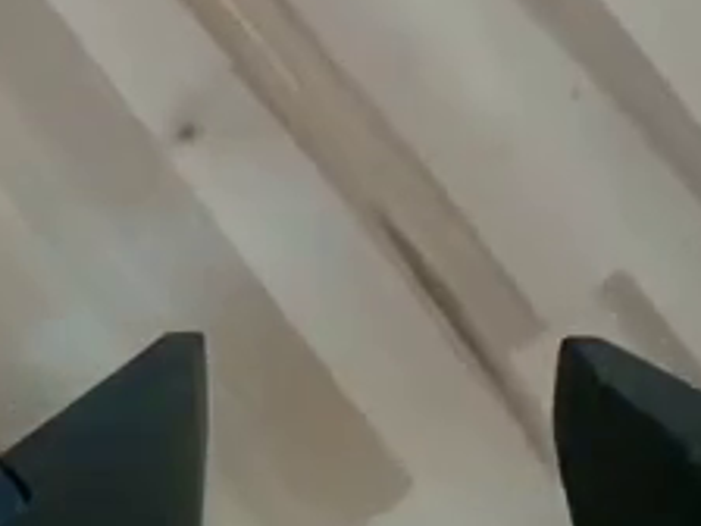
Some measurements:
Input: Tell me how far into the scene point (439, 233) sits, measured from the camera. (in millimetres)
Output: 304
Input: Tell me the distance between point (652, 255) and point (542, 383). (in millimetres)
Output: 50
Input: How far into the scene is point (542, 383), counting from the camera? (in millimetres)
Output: 304
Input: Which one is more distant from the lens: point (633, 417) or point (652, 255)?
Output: point (652, 255)
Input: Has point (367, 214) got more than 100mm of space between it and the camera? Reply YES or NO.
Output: YES.
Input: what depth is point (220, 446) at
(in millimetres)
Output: 302
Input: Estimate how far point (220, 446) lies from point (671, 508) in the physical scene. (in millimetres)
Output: 230
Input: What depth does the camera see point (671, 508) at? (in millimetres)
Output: 85
